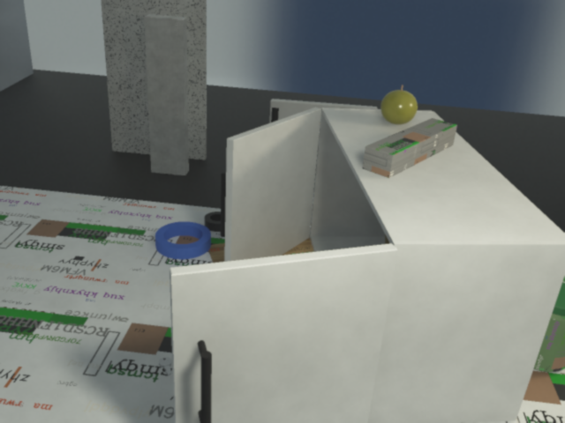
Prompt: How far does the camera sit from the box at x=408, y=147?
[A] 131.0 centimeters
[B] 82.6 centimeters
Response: [B] 82.6 centimeters

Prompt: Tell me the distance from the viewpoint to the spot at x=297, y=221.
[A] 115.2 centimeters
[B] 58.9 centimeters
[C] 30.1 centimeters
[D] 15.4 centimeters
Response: [A] 115.2 centimeters

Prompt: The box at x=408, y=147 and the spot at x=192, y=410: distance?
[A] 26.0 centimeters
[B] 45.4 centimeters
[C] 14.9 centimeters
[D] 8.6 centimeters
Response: [B] 45.4 centimeters

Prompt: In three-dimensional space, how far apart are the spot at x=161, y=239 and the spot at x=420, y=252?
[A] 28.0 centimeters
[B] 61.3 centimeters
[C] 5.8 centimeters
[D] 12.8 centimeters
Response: [B] 61.3 centimeters

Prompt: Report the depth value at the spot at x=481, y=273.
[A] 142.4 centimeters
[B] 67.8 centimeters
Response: [B] 67.8 centimeters

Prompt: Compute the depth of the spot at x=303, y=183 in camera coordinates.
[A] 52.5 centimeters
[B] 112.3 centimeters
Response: [B] 112.3 centimeters

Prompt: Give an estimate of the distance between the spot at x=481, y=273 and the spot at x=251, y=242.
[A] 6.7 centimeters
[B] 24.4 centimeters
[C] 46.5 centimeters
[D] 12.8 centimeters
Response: [C] 46.5 centimeters

